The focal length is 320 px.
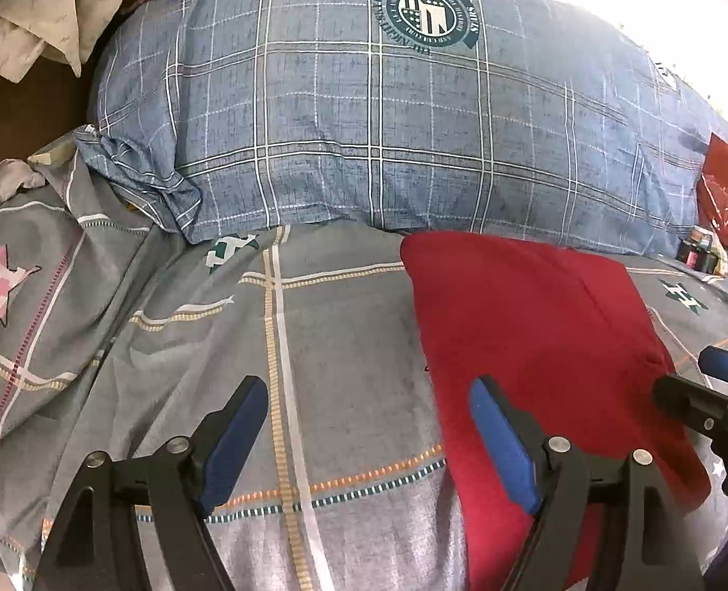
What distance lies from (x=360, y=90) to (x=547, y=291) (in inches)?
13.19

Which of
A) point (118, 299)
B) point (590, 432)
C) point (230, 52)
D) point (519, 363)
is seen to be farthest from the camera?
point (230, 52)

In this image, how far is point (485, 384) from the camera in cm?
10.2

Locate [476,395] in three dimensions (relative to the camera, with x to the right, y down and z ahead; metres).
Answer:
(0.040, 0.036, 0.106)

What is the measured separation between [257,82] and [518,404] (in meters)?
0.447

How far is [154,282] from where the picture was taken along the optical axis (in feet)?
0.971

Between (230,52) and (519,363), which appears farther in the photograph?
(230,52)

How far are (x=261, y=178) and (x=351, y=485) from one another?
0.358 m

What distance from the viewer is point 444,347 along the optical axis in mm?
180

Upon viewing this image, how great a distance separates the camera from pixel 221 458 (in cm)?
7.0

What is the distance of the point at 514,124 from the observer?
1.221 feet

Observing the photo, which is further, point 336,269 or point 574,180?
point 574,180

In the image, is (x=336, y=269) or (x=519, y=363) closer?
(x=519, y=363)

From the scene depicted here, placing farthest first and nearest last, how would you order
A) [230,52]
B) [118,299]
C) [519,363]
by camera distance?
[230,52] → [118,299] → [519,363]

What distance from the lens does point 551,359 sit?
0.490 feet

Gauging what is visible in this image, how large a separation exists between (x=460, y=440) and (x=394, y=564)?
0.256 feet

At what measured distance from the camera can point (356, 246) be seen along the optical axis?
35.7 centimetres

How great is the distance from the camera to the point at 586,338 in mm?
158

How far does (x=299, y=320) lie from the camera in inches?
10.34

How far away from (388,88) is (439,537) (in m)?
0.457

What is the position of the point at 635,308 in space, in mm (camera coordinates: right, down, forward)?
(203, 10, 175)

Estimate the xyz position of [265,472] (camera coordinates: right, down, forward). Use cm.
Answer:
(-5.7, 10.2, 15.9)

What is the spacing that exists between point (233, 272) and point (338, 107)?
24.2 cm
